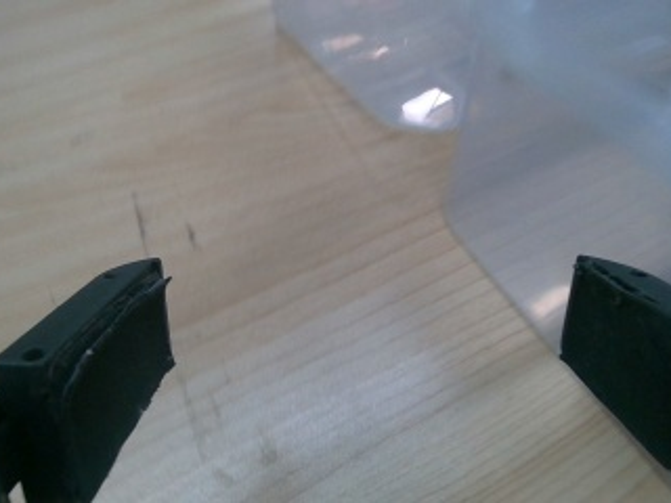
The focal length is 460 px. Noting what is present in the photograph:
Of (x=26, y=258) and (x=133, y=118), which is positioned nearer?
(x=26, y=258)

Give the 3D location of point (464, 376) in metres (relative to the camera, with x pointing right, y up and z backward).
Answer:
(0.047, -0.046, -0.170)

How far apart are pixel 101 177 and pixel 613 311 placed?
0.742ft

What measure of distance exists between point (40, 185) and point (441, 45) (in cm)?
24.0

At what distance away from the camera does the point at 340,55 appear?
0.911 feet

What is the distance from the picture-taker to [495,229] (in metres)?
0.202

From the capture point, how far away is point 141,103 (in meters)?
0.255

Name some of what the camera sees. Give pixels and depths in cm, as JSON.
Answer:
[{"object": "box wall", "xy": [546, 210], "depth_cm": 20.5}]

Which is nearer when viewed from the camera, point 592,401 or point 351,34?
point 592,401

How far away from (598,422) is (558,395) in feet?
0.047

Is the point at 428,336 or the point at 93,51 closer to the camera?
the point at 428,336

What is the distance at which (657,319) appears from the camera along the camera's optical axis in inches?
2.93

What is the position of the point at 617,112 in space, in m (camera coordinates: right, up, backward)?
(0.146, 0.072, -0.241)

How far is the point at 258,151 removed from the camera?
0.767ft

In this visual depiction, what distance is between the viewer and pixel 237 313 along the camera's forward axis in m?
0.184

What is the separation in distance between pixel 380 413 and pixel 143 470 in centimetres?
8.4

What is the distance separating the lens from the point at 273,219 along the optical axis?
21.0cm

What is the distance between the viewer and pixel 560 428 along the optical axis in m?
0.158
